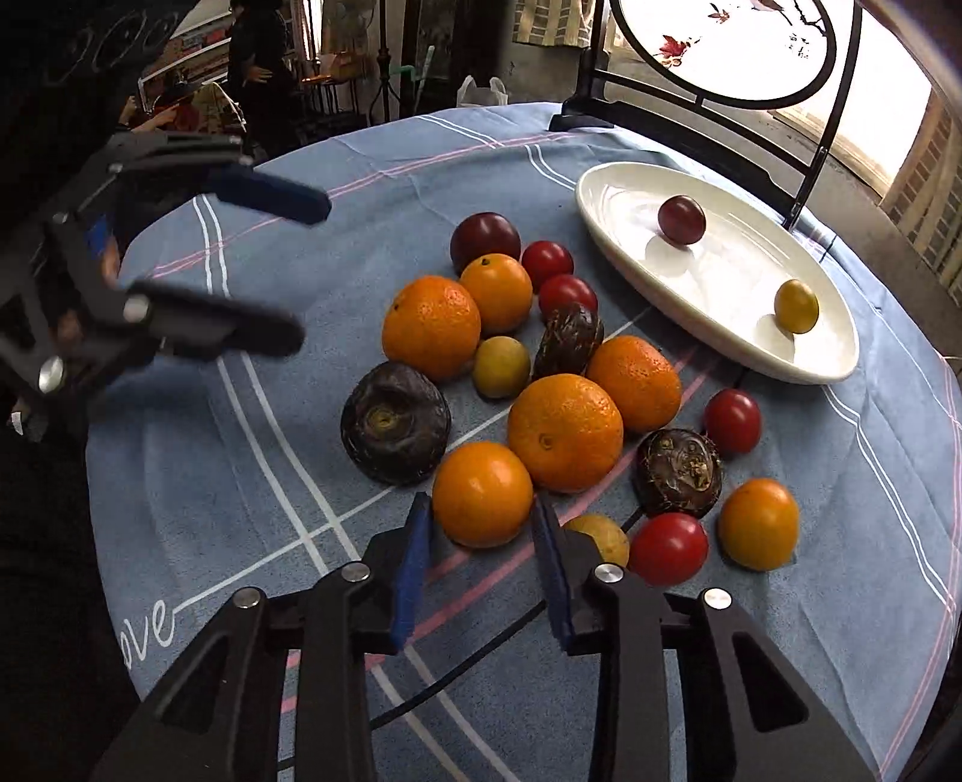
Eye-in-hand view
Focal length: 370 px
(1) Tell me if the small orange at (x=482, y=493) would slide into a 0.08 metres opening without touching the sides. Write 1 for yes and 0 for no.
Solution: 1
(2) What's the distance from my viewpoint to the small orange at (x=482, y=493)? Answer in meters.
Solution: 0.112
